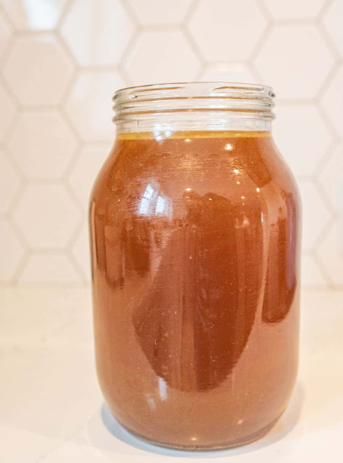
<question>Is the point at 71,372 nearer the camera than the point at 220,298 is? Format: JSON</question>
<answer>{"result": false}</answer>
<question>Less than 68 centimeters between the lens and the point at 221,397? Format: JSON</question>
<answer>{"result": true}</answer>
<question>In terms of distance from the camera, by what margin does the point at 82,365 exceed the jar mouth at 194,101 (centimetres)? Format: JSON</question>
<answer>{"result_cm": 10.8}</answer>
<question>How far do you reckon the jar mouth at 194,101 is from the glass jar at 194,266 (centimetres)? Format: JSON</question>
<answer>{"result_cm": 7.4}</answer>
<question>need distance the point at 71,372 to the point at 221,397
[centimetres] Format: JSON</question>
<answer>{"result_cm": 12.5}</answer>
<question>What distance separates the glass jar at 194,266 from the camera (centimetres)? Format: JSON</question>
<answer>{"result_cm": 32.0}</answer>
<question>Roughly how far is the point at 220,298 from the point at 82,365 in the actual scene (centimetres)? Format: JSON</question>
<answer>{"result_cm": 14.6}</answer>
